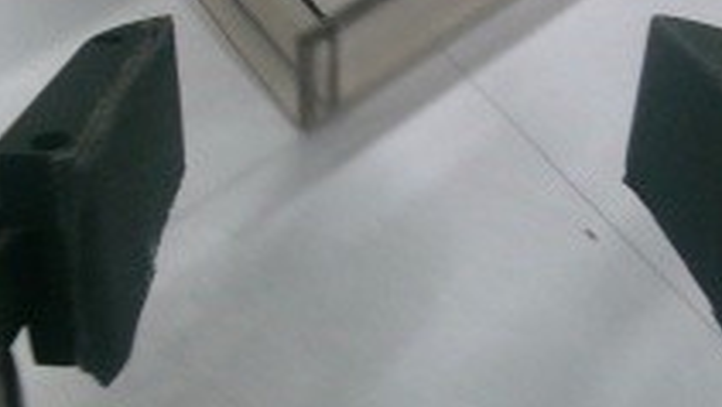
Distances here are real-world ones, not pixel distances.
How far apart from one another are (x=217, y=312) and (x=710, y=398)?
80mm

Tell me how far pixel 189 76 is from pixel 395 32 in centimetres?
4.0

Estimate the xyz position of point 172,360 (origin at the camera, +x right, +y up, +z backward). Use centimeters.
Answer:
(-3.0, -2.5, -12.1)

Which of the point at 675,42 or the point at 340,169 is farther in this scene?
the point at 340,169

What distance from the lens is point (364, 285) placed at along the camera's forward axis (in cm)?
12.6

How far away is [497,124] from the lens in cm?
13.9

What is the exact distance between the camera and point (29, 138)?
2.67 inches

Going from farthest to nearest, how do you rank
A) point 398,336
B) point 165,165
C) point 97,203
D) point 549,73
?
1. point 549,73
2. point 398,336
3. point 165,165
4. point 97,203

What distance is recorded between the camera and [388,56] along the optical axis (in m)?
0.142

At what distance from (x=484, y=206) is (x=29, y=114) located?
8.2 centimetres

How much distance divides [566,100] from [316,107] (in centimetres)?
4.8

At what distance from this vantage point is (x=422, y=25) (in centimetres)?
14.4

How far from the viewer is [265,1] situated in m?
0.149

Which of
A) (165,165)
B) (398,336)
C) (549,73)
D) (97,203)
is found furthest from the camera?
(549,73)

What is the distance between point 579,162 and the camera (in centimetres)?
13.6

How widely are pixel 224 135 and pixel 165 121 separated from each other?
45 millimetres

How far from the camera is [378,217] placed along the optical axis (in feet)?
0.430

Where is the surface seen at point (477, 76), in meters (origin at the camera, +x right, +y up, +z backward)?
(0.023, 0.025, -0.143)

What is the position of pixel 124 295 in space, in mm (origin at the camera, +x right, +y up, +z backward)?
(-25, -10, -80)

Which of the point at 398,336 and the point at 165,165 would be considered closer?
the point at 165,165

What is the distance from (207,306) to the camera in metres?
0.124

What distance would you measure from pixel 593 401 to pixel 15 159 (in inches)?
3.68

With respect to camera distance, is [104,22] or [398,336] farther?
[104,22]
